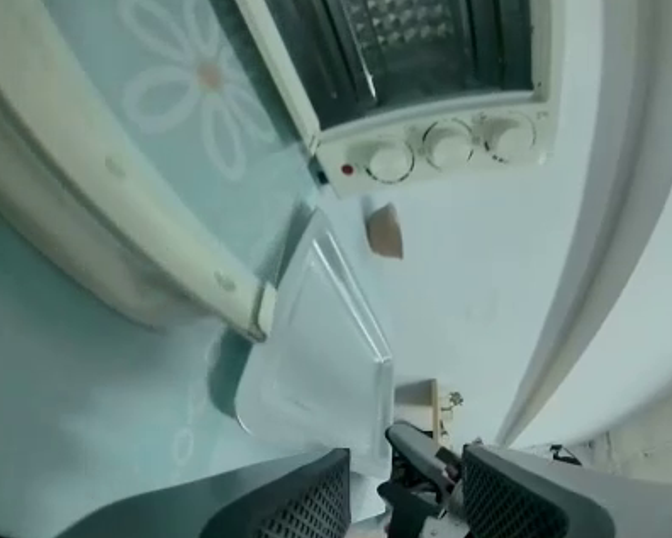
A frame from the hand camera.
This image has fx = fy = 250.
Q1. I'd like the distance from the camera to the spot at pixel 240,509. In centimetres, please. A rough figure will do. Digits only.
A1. 5

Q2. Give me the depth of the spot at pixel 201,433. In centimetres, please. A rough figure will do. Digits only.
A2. 12

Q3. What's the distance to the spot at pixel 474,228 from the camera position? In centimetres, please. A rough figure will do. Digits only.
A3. 67

